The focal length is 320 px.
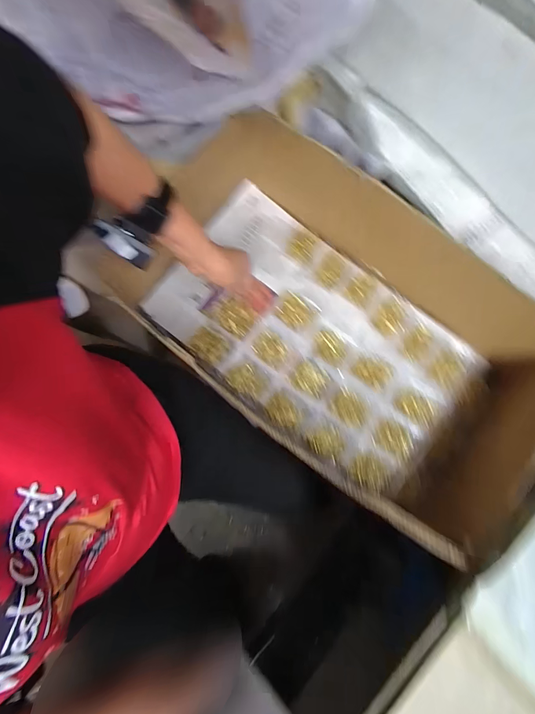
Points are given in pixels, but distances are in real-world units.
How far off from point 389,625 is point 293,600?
11.06 inches

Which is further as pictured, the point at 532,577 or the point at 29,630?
the point at 532,577

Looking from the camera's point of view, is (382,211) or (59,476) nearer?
(59,476)

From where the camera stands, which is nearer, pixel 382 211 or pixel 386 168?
pixel 386 168

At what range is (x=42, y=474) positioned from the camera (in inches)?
9.09

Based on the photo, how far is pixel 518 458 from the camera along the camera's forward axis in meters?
0.497

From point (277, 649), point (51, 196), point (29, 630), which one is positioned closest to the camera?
point (29, 630)

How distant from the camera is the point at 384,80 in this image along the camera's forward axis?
1.617ft

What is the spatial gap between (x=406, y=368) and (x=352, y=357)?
95 millimetres

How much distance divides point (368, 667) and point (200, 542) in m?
0.603

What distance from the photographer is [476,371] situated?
576 mm

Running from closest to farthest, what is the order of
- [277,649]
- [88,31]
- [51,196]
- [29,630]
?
1. [29,630]
2. [51,196]
3. [88,31]
4. [277,649]

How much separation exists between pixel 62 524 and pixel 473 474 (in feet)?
1.794

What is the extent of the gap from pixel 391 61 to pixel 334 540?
1197mm

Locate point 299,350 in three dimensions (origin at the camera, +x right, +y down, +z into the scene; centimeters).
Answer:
(5.5, -1.0, 55.7)

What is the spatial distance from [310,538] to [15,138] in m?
1.189

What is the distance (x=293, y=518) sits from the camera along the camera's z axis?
113.0 cm

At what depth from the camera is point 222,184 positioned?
594mm

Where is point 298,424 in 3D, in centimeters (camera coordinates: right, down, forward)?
(5.2, 11.2, 53.9)

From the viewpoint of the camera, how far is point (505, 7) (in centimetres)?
35.9

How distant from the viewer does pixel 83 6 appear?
0.472 metres

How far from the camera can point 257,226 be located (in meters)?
0.597

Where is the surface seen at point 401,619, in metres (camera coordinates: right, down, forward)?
(0.335, 0.656, 0.810)
